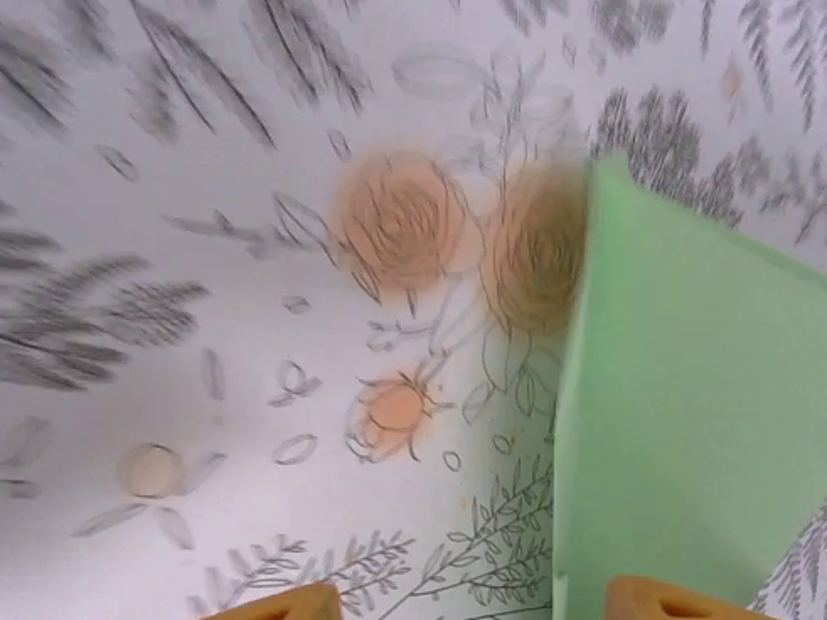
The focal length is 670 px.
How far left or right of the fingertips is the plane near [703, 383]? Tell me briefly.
Approximately 0.050 metres right.

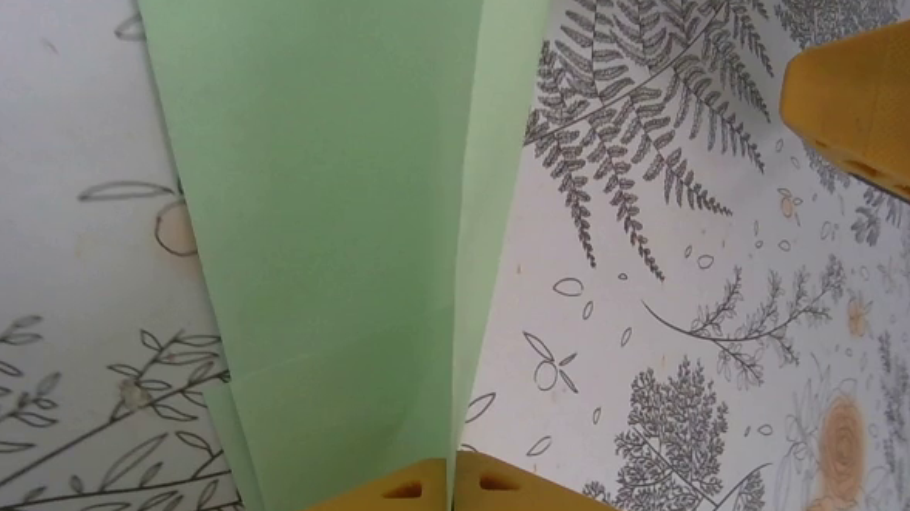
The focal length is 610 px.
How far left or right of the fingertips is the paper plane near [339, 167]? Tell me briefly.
Approximately 0.019 metres left.

